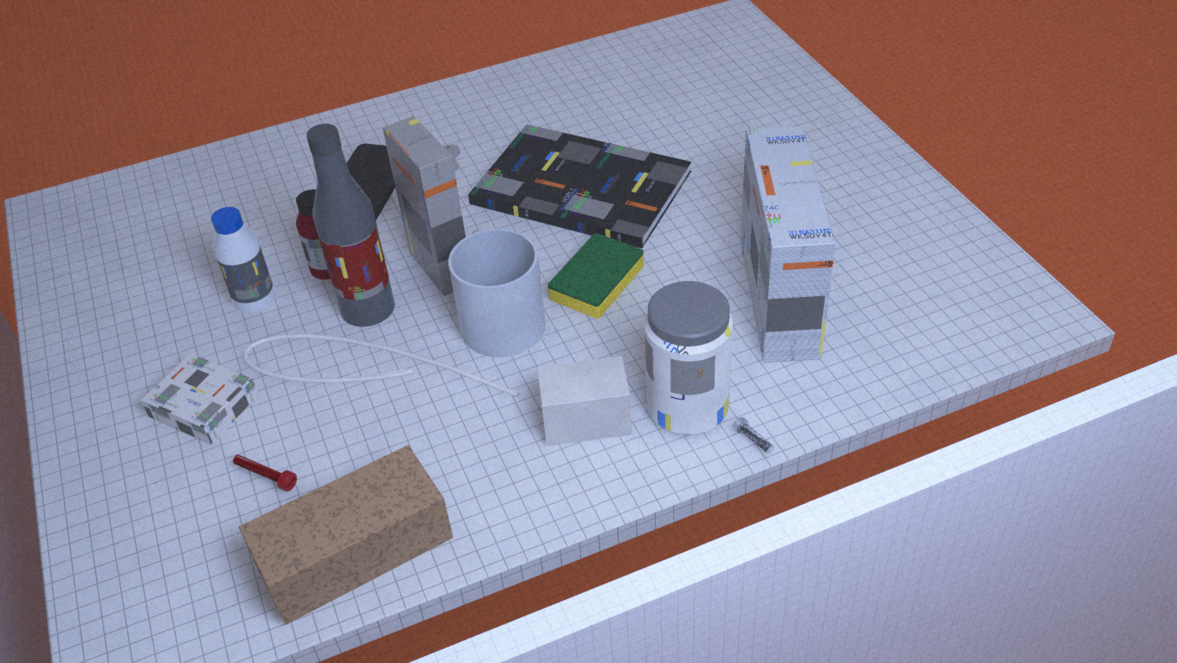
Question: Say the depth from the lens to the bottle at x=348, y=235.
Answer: 115.8 cm

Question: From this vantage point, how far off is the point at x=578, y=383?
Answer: 109.2 cm

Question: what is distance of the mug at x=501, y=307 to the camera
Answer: 115.4 cm

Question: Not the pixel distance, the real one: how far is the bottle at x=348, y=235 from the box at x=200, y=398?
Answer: 21.8 cm

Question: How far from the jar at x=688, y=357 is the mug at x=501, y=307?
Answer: 21.8 cm

